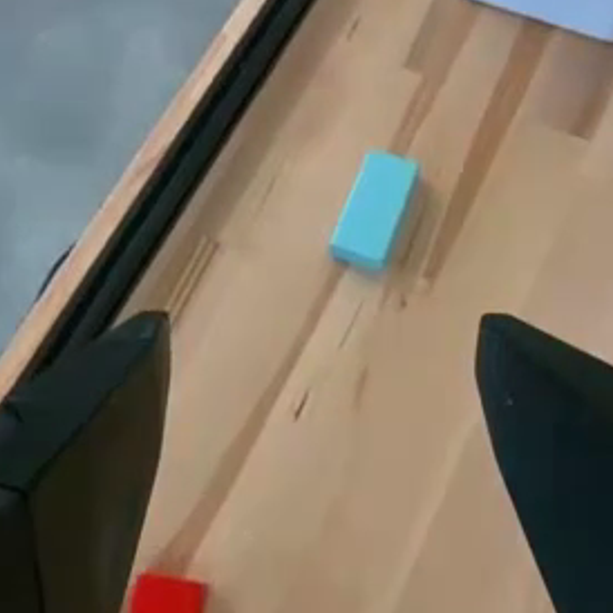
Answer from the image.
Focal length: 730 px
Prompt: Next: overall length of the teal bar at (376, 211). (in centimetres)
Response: 6.3 cm

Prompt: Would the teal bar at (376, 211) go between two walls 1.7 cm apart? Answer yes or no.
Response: no

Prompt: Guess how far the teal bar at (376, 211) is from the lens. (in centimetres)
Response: 37.6 cm

